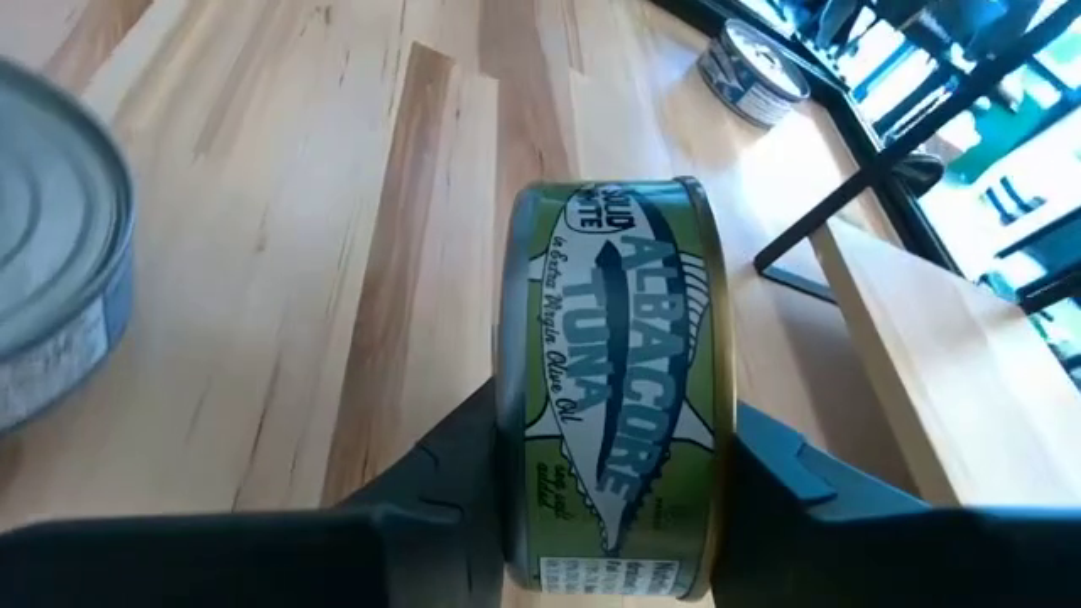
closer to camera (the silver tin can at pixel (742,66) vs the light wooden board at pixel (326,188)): The light wooden board
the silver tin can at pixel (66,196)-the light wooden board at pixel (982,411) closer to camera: The silver tin can
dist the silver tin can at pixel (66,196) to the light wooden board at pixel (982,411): 327 mm
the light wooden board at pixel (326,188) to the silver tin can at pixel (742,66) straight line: 334 mm
